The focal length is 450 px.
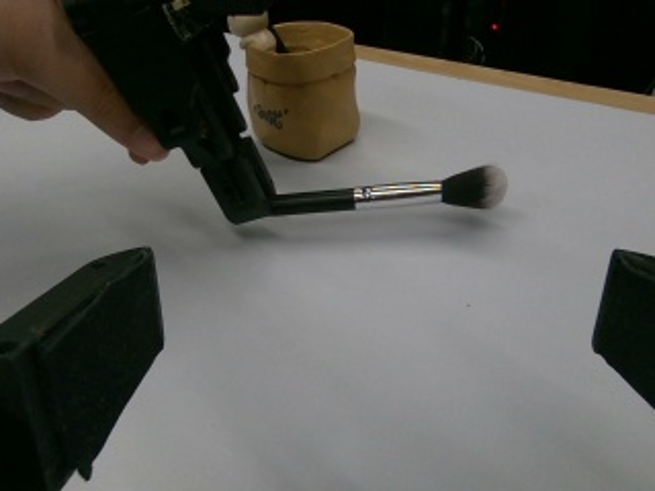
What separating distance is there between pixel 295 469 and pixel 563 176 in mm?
238

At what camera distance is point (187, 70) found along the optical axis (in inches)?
7.02

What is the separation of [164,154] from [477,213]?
0.565ft

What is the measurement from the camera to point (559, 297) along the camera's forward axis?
0.203m

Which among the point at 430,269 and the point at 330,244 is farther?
the point at 330,244

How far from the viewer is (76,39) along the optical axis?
172 mm

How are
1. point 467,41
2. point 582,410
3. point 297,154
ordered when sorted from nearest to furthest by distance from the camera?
point 582,410 < point 297,154 < point 467,41

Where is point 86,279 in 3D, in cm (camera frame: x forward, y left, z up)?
(7.5, 4.0, -0.6)

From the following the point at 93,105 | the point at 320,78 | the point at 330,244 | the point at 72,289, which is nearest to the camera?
the point at 72,289

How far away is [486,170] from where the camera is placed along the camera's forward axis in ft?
0.785

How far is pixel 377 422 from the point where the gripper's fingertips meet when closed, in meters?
0.080

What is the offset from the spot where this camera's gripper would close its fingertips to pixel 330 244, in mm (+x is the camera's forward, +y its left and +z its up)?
(136, 9, 7)

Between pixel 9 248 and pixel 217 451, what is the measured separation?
0.204 meters

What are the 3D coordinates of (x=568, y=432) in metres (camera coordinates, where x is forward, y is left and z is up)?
(0.154, -0.085, -0.066)

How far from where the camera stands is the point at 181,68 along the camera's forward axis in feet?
0.581

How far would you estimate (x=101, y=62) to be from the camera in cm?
17.3

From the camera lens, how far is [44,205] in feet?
1.016

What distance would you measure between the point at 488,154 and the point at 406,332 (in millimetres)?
171

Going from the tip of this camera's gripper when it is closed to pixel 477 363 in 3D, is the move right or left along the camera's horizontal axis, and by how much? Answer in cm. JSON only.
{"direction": "right", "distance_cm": 5.0}

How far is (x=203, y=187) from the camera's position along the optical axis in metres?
0.308

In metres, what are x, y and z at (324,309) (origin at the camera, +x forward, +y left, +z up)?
(0.211, 0.001, -0.030)

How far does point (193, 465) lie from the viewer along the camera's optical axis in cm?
15.9

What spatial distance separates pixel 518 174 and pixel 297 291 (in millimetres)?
167

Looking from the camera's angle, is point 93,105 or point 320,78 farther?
point 320,78

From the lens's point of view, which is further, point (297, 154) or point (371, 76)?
point (371, 76)

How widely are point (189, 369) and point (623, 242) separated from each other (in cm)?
22.3

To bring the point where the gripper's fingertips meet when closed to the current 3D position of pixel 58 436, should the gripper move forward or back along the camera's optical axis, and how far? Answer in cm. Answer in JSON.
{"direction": "back", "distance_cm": 5.0}
